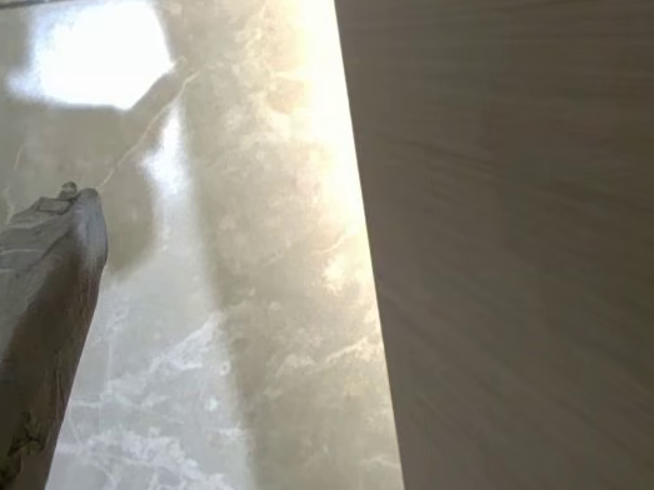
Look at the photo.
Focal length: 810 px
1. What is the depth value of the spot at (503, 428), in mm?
About 323 mm.
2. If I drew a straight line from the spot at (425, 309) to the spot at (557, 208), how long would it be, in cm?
About 13.6 cm.
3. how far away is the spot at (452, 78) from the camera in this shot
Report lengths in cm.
About 29.4 cm.
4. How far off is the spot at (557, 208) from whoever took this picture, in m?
About 0.248 m.
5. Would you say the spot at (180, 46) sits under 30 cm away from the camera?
Nope.
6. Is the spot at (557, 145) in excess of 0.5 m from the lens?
Nope.
